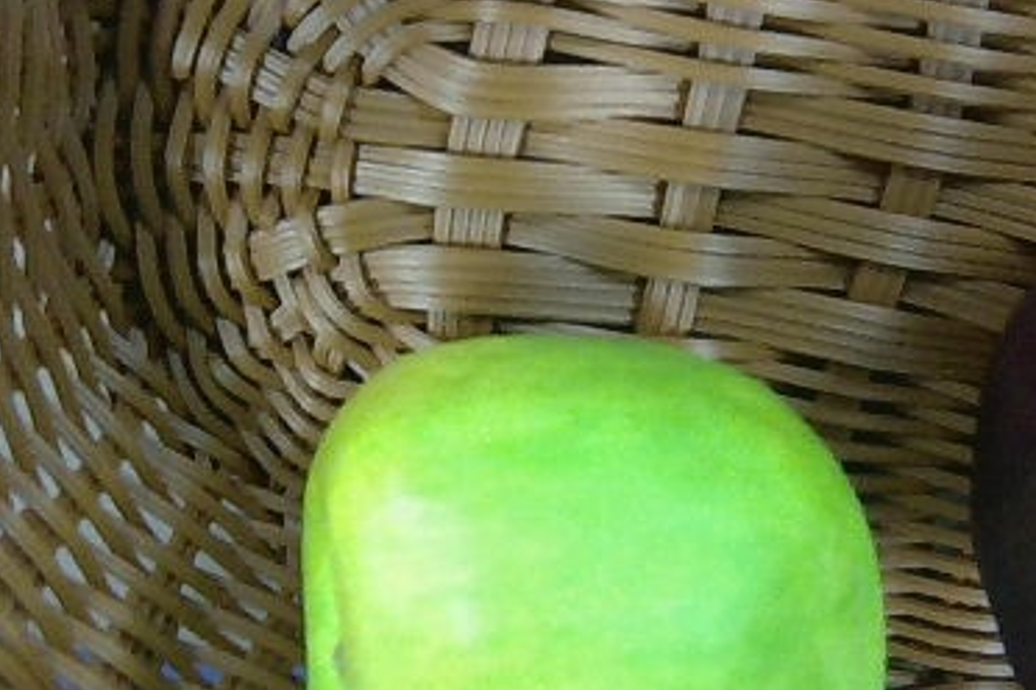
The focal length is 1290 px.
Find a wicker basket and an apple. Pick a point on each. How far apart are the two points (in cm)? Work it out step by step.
Wicker basket: pixel (174, 26), depth ≈ 19.2 cm
Apple: pixel (600, 638), depth ≈ 15.3 cm
Offset across the image ≈ 10.2 cm
Depth offset = 19.2 - 15.3 = 3.9 cm
Straight-line distance = √(offset across the image² + depth offset²) = √(10.2² + 3.9²) = 10.9 cm
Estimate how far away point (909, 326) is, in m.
0.22
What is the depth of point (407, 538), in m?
0.16
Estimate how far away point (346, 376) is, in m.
0.22
